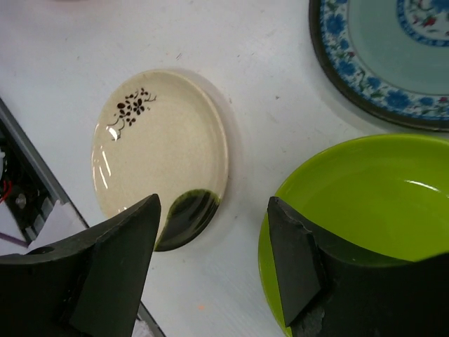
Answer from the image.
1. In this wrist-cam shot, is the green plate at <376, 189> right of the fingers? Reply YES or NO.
YES.
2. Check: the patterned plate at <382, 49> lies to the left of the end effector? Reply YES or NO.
NO.
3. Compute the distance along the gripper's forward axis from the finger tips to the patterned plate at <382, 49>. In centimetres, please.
Roughly 7.5 centimetres ahead of the tips.
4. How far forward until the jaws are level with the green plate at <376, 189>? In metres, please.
0.012 metres.
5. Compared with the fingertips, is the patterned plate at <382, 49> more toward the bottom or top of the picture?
The patterned plate at <382, 49> is nearer the top of the picture than the fingertips.
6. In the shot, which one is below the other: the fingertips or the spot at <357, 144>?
In the shot, the fingertips are below the spot at <357, 144>.
